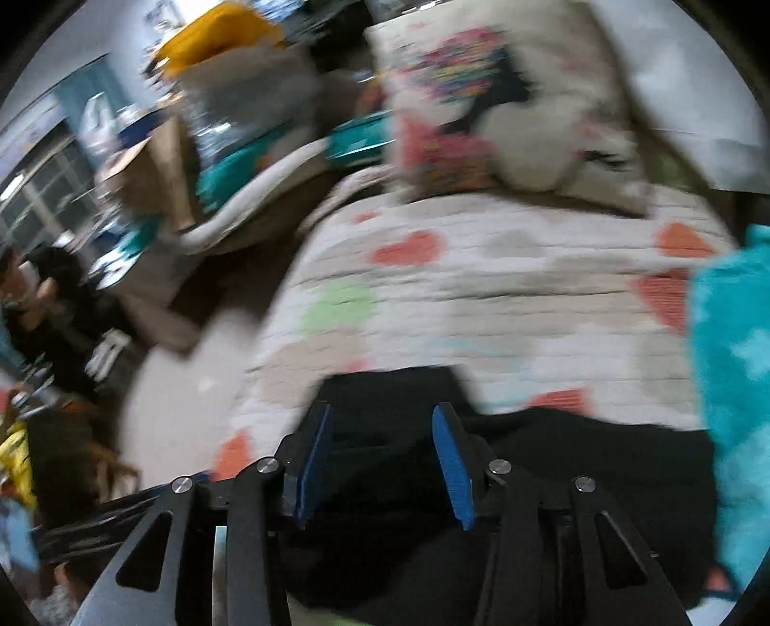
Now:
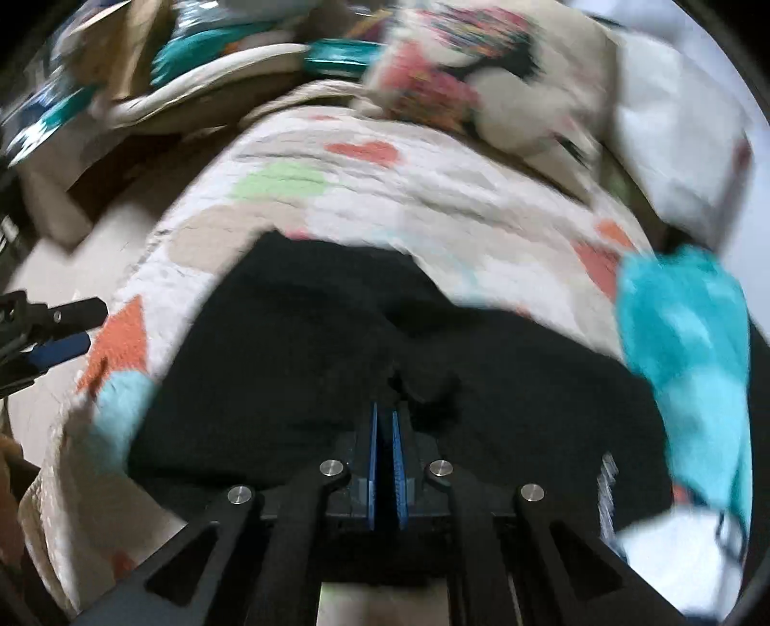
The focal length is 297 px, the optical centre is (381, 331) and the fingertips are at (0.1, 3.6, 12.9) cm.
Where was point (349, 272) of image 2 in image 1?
[393, 408]
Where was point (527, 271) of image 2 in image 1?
[581, 339]
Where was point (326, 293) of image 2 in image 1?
[374, 433]
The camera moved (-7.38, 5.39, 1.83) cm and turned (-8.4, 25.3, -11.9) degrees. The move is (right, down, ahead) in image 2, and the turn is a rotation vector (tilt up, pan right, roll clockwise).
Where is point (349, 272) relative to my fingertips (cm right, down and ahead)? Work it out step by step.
Match in image 1: (393, 408)
Lens distortion: small
Without the rotation = (393, 408) rotated by (8.4, -25.3, 11.9) degrees = (244, 354)
Disparity in x = 244 - 349 = -105 px
Pixels from centre = 244 - 381 = -137 px
Depth = (focal length * move right - pixels from centre * move ahead) / disparity = (297 * (-7.38) - (-137) * 1.83) / (-105) = (-2191.86 - (-250.71)) / (-105) = -1941.15 / (-105) = 18.5 cm
Right of the camera = (x - centre x) * depth / focal length = (349 - 381) * 18.5 / 297 = -2.0 cm
Down from the camera = (y - centre y) * depth / focal length = (272 - 331) * 18.5 / 297 = -3.7 cm
Offset = (right, down, depth) - fingertips = (-2.0, -3.7, 18.5) - (0.1, 3.6, 12.9) = (-2.1, -7.3, 5.6) cm
Would closing now pinch that exact spot? no
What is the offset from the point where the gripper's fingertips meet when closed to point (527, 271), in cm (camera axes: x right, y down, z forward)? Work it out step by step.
Match in image 1: (581, 339)
Lens distortion: too large to triangulate
Estimated depth ~ 25.3 cm
Right of the camera ~ 13.9 cm
Down from the camera ~ -5.7 cm
Offset = (right, down, depth) - fingertips = (13.9, -5.7, 25.3) - (0.1, 3.6, 12.9) = (13.8, -9.3, 12.4) cm
Would closing now pinch that exact spot? no
